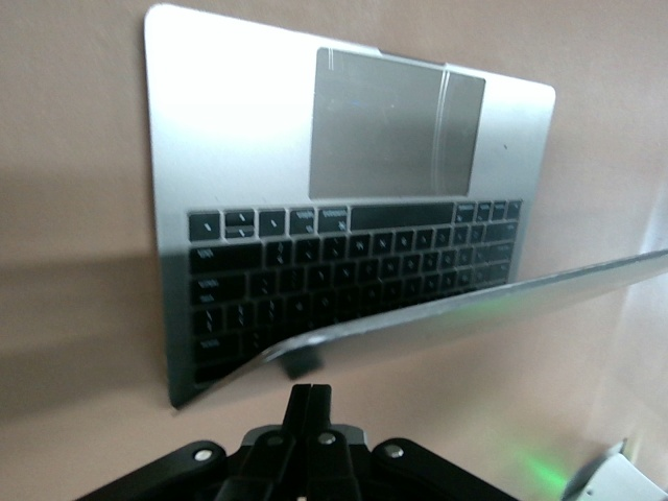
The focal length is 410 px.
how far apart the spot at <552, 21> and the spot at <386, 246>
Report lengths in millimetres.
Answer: Approximately 221 mm.
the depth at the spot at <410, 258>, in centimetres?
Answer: Estimated at 30 cm.
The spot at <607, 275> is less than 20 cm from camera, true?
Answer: no
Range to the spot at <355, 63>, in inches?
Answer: I'd estimate 9 in.
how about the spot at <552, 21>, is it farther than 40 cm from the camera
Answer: no
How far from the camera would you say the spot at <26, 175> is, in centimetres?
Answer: I'd say 17 cm.
